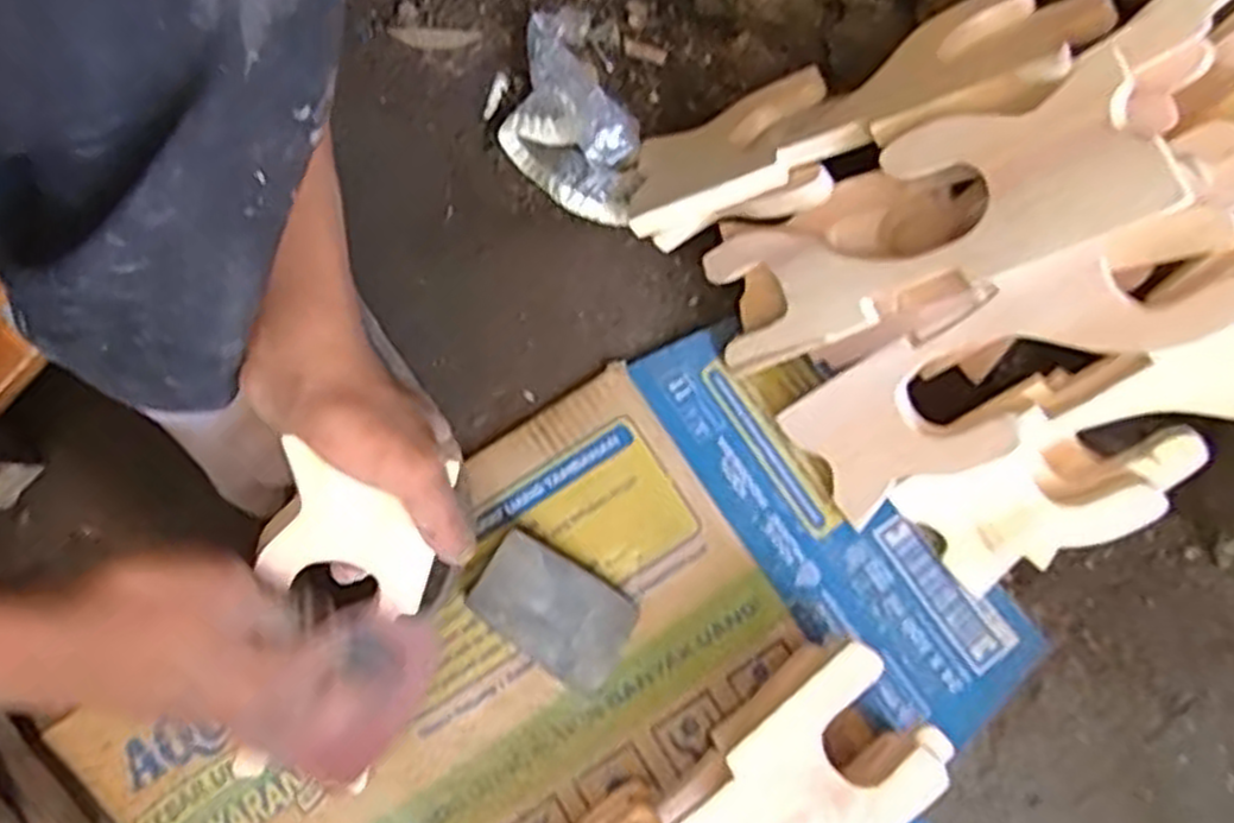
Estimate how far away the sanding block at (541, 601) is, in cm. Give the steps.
Edges: (484, 567), (622, 656)
True size ≈ 8.8 cm
Size in pixels = √((622 - 484)² + (656 - 567)²) = 164 px
Focal length ≈ 890 px
Depth = focal length · true size / size in pixels = 890 · 8.8 / 164 = 47.8 cm
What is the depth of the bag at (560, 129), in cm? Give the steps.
Edges: (568, 6), (568, 212)
True size ≈ 13.0 cm
Size in pixels = 212 - 6 = 206 px
Depth = focal length · true size / size in pixels = 890 · 13.0 / 206 = 56.2 cm
